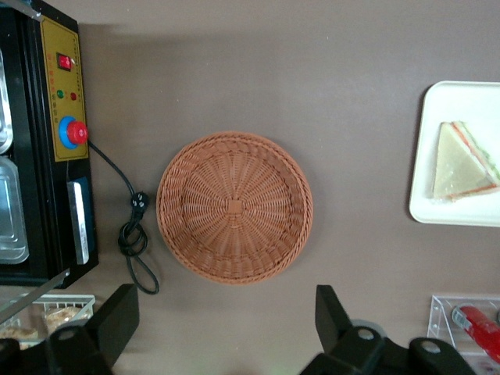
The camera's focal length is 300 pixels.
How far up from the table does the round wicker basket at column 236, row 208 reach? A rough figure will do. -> 6 cm.
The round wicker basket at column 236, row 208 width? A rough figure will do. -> 29 cm.
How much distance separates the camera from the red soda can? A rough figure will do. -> 55 cm.
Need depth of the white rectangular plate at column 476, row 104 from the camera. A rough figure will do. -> 55 cm.
